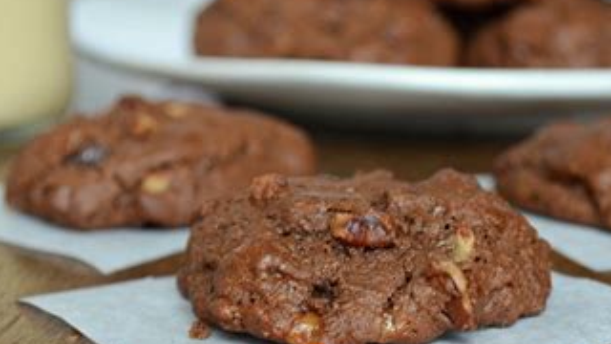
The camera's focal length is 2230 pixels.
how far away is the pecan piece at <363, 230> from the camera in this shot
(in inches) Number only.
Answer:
16.2
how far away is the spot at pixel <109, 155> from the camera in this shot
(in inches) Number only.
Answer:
19.8
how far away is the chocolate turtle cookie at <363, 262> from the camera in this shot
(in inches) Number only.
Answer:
16.2
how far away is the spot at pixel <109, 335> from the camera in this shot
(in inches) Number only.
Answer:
16.3
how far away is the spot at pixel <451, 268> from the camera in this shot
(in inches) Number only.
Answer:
16.1
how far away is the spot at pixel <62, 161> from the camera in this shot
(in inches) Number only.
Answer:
20.0
